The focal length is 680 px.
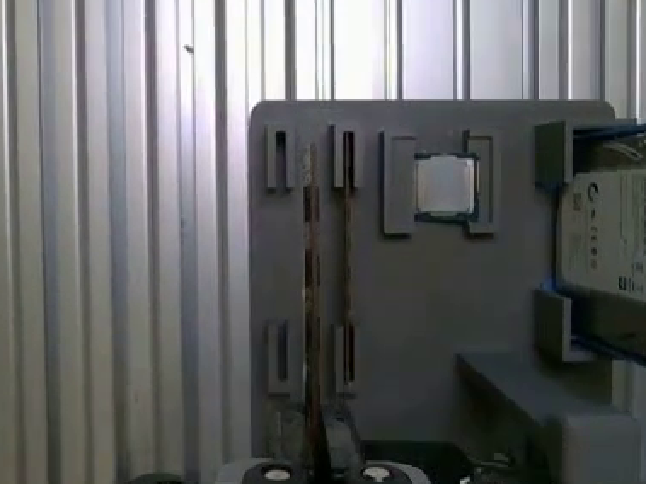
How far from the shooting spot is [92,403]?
38.3 centimetres

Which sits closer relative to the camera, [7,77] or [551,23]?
[7,77]

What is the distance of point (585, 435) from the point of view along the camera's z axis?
258 millimetres

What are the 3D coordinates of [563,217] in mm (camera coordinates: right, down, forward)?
(130, -14, 377)

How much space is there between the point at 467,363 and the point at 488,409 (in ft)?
0.128

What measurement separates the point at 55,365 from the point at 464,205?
9.83 inches

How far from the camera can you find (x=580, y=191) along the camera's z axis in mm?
358

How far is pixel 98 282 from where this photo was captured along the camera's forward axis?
378 millimetres

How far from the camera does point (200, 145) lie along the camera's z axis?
378mm

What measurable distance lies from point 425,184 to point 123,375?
203 millimetres

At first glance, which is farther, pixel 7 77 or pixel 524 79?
pixel 524 79

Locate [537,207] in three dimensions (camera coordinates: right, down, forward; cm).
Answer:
(12.0, -2.0, 39.0)

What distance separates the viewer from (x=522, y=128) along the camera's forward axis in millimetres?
386

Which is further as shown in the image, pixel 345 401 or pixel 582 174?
pixel 345 401

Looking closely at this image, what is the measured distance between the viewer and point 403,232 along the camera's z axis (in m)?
0.375

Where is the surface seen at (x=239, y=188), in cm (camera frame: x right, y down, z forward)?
(-4.8, -3.1, 38.1)

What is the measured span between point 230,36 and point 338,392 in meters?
0.211

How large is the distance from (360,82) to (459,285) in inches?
5.03

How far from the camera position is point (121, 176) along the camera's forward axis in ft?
1.232

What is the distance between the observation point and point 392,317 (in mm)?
388

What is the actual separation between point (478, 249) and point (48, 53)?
0.880ft
